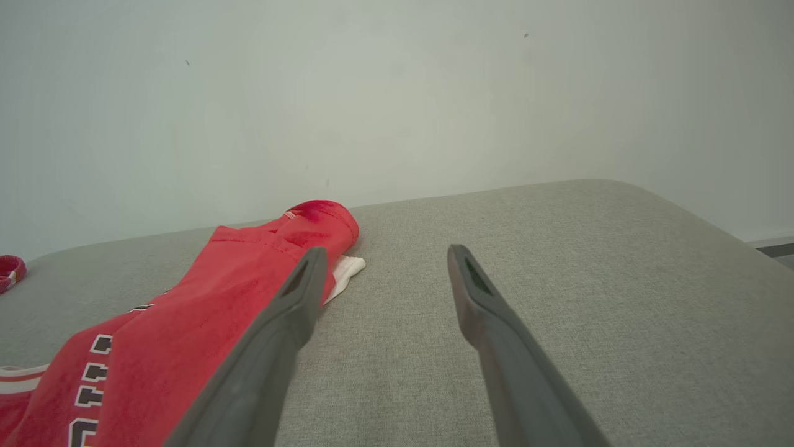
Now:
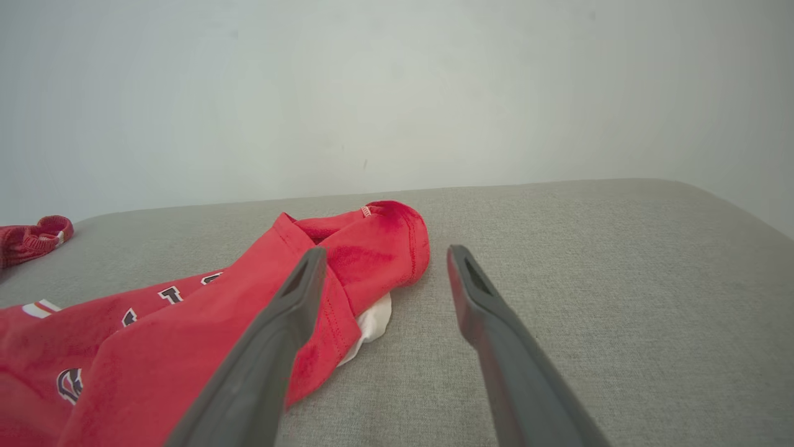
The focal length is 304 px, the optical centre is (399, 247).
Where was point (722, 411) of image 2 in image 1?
[644, 381]
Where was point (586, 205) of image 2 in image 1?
[529, 207]
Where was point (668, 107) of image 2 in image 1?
[599, 113]
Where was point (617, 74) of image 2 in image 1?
[551, 86]
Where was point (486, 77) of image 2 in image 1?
[433, 95]
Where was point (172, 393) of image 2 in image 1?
[135, 419]
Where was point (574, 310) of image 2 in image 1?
[515, 303]
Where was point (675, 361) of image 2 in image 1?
[603, 340]
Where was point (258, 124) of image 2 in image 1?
[216, 150]
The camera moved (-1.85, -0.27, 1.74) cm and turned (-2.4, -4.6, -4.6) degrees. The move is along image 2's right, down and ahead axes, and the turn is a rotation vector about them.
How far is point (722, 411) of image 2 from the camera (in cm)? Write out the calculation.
In image 1: (644, 381)
Lens distortion: too large to triangulate
Depth by eye ≈ 15.4 cm
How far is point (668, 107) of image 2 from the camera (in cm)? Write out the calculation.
In image 1: (599, 113)
Lens distortion: too large to triangulate
Depth by eye ≈ 48.3 cm
